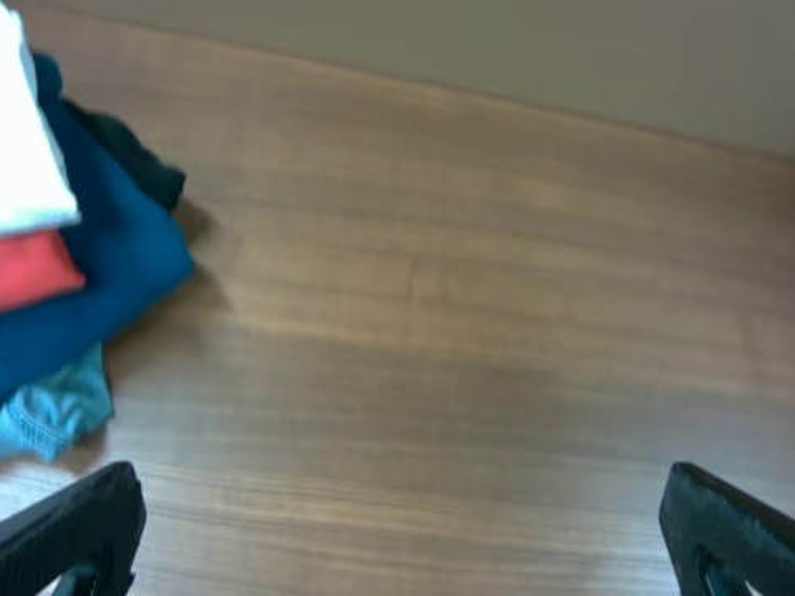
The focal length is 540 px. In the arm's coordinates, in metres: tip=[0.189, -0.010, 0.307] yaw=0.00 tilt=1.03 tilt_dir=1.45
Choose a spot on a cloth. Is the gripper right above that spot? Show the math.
Cloth: at (5, 348)
Where the gripper would land: below the image
Offset right in the image ~ -0.207 m
Offset up in the image ~ 0.129 m
Image right, in the arm's axes = (cos(yaw), sin(yaw)) = (cos(0.00), sin(0.00)) = (1.000, 0.000)
Image up, in the arm's axes = (-sin(yaw), cos(yaw)) = (0.000, 1.000)
Move = offset right * image right + offset up * image up = -0.207 * (1.000, 0.000) + 0.129 * (0.000, 1.000) = (-0.207, 0.129) m
Goal = tip + move = (0.189, -0.010) + (-0.207, 0.129) = (-0.018, 0.119) m
Distance to move = sqrt((-0.207)**2 + 0.129**2) = 0.244 m
Lined up (within 0.02 m)? 0.244 >= 0.02, so no
